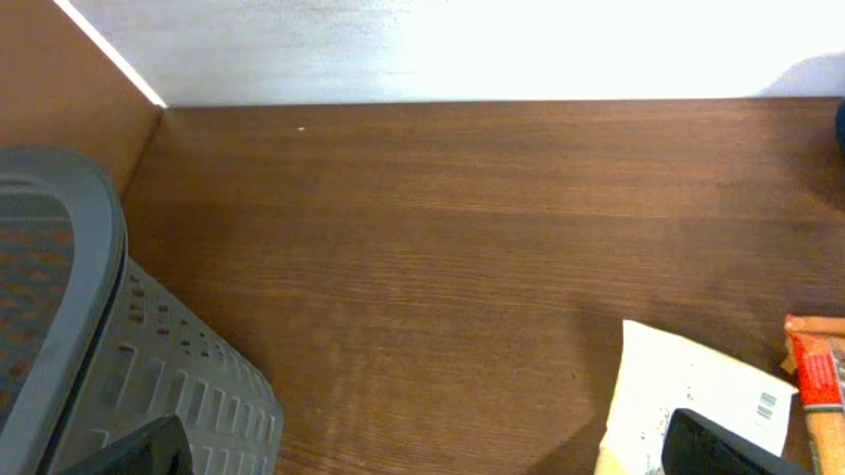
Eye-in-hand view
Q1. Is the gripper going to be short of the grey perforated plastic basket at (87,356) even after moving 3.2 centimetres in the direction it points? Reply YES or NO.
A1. YES.

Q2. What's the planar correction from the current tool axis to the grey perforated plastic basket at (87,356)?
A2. Left: 12.7 centimetres, then down: 3.5 centimetres.

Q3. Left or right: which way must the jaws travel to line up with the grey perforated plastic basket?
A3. Left.

